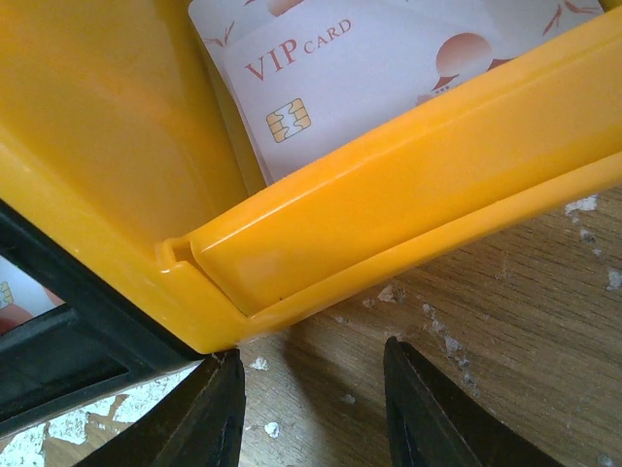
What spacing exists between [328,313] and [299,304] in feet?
0.115

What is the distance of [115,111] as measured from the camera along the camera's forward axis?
0.240 ft

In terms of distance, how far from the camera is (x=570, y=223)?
0.291 ft

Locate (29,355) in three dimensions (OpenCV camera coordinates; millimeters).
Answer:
(-64, 27, 85)

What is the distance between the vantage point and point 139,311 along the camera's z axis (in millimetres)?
74

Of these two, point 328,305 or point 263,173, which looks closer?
point 328,305

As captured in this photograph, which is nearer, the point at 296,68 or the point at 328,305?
the point at 328,305

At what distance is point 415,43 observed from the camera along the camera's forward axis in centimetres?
9.5

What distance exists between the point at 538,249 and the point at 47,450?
6.79 inches

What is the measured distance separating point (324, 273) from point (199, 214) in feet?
0.103

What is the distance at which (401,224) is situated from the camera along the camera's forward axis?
68mm

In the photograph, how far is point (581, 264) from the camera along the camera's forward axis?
87 millimetres

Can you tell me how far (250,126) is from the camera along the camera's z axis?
0.350ft

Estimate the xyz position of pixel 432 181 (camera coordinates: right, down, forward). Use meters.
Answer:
(0.020, -0.009, 0.064)

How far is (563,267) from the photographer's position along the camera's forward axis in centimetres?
8.8

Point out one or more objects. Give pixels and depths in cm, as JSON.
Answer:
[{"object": "orange bin", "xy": [388, 224], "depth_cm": 6.7}, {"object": "pale VIP card", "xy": [331, 78], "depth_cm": 10.1}]

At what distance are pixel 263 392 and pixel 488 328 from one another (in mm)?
64

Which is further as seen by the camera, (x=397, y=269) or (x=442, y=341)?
(x=442, y=341)
